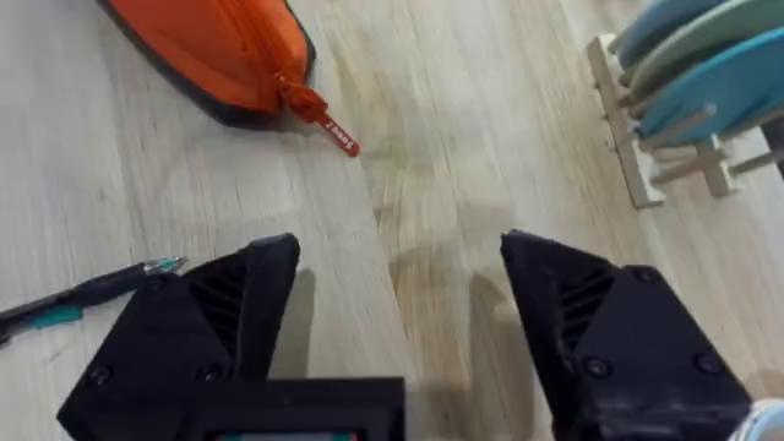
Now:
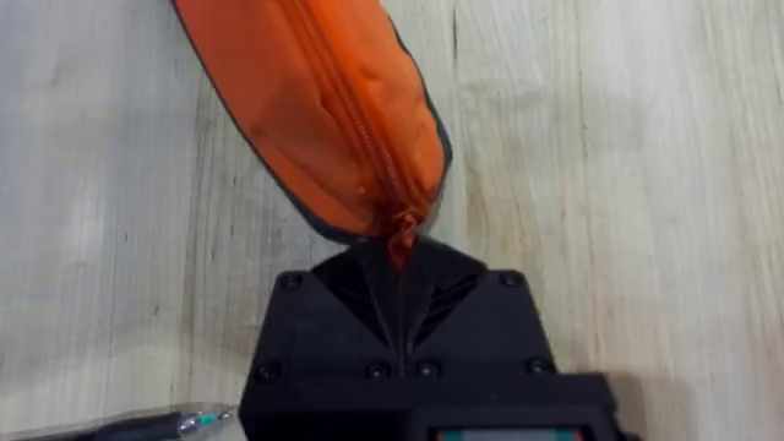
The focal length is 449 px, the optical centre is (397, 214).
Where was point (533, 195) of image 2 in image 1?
[386, 68]
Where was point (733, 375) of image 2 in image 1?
[537, 165]
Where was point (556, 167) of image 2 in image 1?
[399, 47]
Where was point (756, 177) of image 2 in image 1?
[532, 38]
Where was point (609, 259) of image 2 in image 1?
[446, 104]
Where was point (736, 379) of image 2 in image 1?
[539, 167]
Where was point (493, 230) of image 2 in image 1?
[361, 97]
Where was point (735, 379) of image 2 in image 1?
[538, 167]
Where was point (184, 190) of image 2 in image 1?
[104, 101]
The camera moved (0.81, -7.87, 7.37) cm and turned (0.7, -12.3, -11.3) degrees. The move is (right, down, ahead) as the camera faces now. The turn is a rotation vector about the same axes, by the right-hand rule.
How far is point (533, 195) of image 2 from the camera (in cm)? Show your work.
Match in image 1: (386, 68)
Lens distortion: small
Corrected for the turn = (386, 68) rotated by (-0.7, 12.3, 11.3) degrees = (512, 81)
Disparity in y = 81 - 195 = -114 px
Pixels from centre = 81 - 214 = -133 px
Depth = (focal length * move down - pixels from centre * move ahead) / disparity = (449 * (-7.87) - (-133) * 7.37) / (-114) = (-3533.63 - (-980.21)) / (-114) = -2553.42 / (-114) = 22.4 cm
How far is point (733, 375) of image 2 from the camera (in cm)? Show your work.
Match in image 1: (537, 165)
Lens distortion: small
Corrected for the turn = (537, 165) rotated by (-0.7, 12.3, 11.3) degrees = (659, 207)
Disparity in y = 207 - 375 = -168 px
Pixels from centre = 207 - 214 = -7 px
Depth = (focal length * move down - pixels from centre * move ahead) / disparity = (449 * (-7.87) - (-7) * 7.37) / (-168) = (-3533.63 - (-51.59)) / (-168) = -3482.04 / (-168) = 20.7 cm
